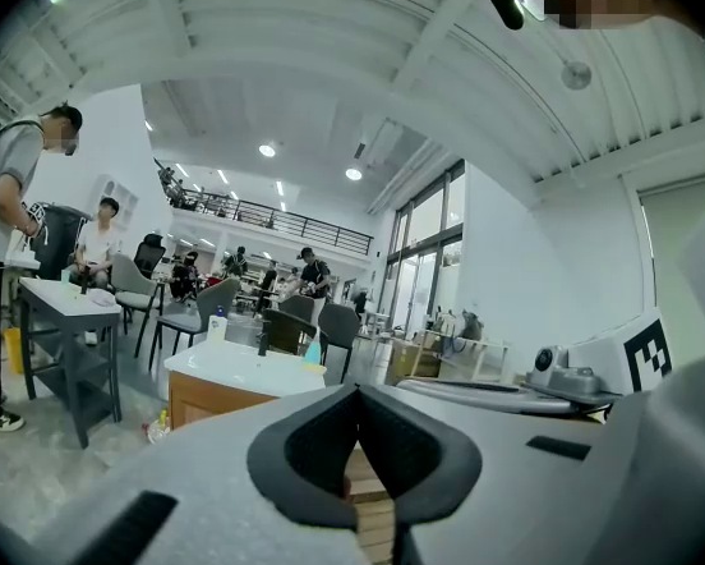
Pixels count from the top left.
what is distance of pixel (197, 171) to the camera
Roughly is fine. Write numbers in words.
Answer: seventeen feet
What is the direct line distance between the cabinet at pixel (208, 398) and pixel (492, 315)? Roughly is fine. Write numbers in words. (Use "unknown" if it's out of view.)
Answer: nine feet
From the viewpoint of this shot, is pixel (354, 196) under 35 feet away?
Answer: yes
